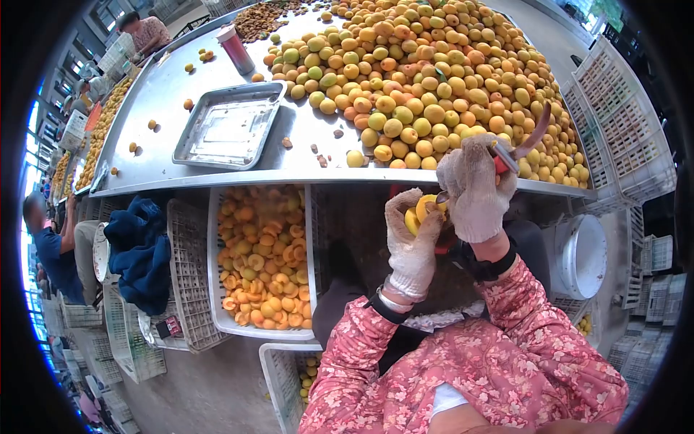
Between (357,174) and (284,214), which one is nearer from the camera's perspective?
(357,174)

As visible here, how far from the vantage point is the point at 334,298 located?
1.450ft

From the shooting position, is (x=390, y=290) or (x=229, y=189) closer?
(x=390, y=290)

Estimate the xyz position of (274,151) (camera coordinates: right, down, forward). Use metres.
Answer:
(-0.199, -0.159, 0.498)

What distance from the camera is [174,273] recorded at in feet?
1.62

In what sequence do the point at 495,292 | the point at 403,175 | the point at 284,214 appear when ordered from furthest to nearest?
the point at 284,214, the point at 403,175, the point at 495,292

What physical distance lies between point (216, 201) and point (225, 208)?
0.04 meters

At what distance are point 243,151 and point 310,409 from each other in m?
0.55

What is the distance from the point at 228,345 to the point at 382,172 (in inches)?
38.17

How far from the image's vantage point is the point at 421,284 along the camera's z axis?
0.28 meters

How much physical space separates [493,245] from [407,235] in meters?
0.11

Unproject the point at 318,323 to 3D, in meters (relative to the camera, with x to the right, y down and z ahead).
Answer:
(-0.074, 0.209, 0.396)

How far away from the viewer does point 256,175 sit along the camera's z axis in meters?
0.43

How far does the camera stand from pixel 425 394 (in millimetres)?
193

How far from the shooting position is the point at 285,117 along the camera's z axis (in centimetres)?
53.6

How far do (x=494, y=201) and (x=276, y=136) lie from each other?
506 millimetres

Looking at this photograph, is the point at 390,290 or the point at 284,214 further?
the point at 284,214

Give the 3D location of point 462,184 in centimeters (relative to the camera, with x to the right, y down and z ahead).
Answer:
(11.1, -3.3, 20.9)

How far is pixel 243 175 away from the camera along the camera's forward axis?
0.43m

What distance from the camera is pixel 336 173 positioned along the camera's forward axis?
1.456 ft

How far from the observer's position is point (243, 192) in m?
0.68

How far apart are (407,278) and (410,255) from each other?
0.03m

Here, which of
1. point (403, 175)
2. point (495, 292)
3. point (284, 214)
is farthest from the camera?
point (284, 214)
